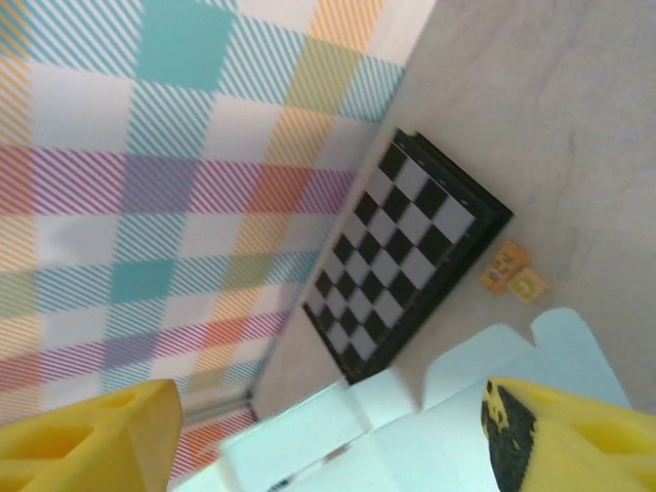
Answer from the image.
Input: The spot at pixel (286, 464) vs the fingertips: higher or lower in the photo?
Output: Lower
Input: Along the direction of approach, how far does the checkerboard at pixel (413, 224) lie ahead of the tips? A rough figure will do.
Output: Approximately 41 cm
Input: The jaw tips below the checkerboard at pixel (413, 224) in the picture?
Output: Yes
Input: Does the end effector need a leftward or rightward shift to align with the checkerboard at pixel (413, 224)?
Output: Right
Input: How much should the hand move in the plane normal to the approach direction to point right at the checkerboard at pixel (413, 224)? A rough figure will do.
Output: 11 cm right / 13 cm down
